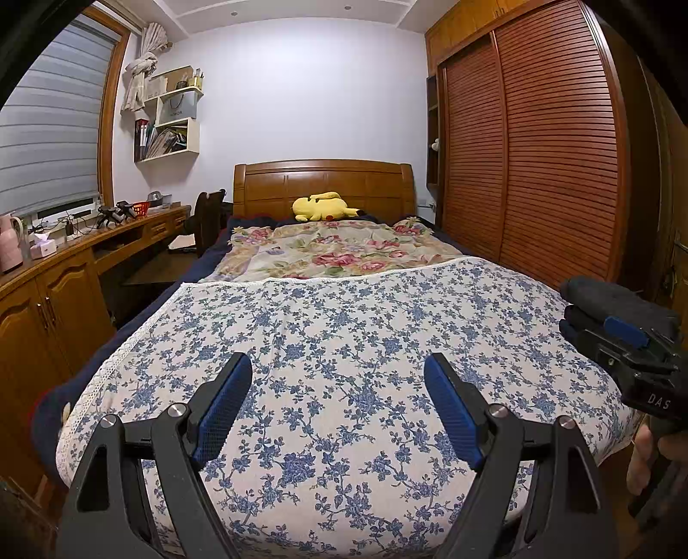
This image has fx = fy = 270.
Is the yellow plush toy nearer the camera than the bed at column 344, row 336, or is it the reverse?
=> bed
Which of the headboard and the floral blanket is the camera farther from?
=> headboard
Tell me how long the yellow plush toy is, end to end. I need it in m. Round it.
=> 0.4
